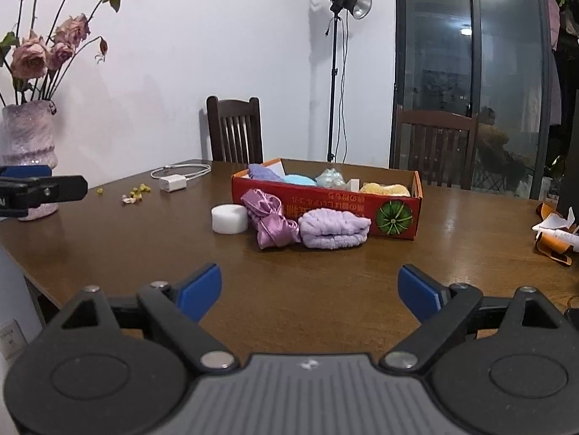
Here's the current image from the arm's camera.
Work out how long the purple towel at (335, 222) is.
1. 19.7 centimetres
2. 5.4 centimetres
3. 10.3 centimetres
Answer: 3
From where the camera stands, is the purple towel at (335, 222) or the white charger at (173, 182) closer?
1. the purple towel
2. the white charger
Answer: 1
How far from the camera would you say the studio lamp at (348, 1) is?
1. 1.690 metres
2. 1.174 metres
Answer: 1
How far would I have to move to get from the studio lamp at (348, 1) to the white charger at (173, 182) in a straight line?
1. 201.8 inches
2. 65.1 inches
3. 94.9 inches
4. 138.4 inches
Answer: 2
